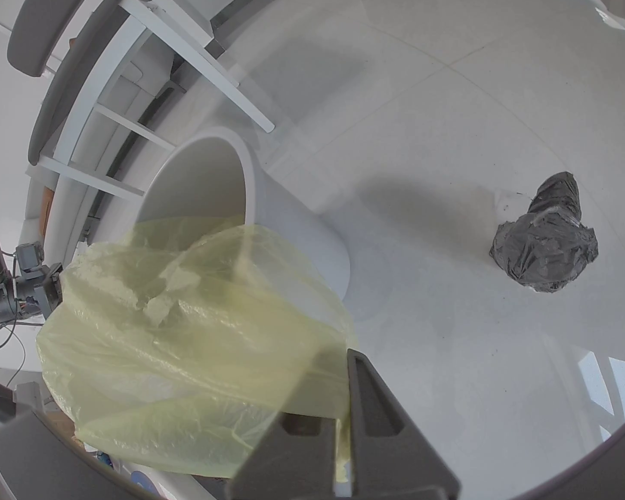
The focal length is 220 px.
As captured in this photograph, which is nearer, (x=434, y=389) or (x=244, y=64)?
(x=434, y=389)

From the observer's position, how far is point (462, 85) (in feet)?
0.954

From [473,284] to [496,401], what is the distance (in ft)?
0.556

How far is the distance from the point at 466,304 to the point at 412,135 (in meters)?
0.283

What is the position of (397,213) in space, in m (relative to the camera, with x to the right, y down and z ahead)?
(0.128, -0.055, 0.322)

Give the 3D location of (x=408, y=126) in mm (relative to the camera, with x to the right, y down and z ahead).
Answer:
(164, -216, 334)

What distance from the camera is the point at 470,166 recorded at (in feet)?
0.897

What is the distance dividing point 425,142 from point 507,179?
0.473 ft

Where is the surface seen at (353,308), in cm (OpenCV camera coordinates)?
(6.2, 9.0, 33.4)

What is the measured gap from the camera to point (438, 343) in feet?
0.860

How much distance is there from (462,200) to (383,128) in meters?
0.193

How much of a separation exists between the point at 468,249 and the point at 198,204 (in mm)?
368

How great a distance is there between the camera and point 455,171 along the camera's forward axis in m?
0.285

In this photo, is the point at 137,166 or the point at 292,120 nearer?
the point at 292,120

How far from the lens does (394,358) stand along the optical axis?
0.288 metres

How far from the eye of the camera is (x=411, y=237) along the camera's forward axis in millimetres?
306

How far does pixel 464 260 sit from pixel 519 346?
0.142m

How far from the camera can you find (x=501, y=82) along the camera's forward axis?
25.2cm

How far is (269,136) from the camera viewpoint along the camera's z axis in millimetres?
504

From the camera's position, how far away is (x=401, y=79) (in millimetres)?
355

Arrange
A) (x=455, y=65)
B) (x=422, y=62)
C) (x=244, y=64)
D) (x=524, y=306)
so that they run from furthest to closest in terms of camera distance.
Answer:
(x=244, y=64), (x=422, y=62), (x=455, y=65), (x=524, y=306)

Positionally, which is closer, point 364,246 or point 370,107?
point 364,246

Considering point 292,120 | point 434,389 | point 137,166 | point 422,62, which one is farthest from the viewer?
point 137,166
